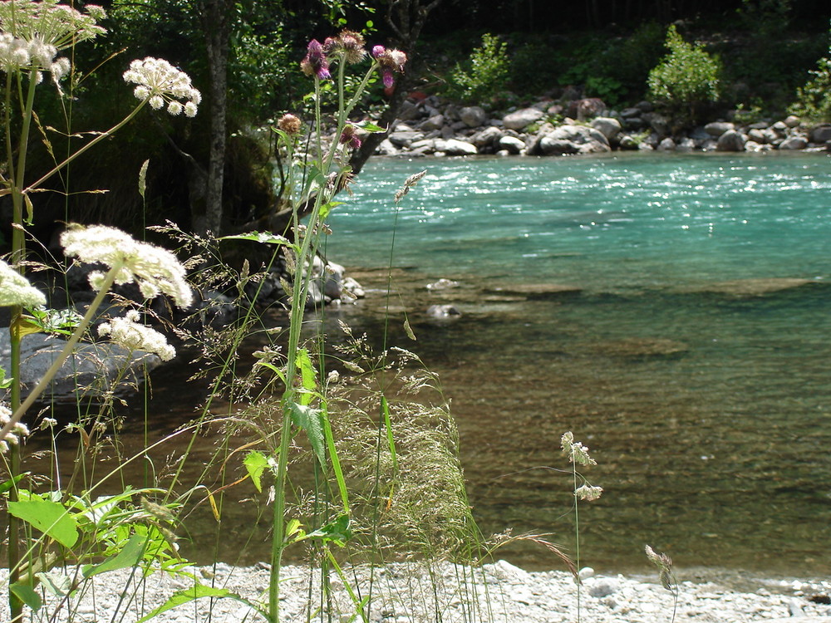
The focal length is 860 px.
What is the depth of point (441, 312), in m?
7.039
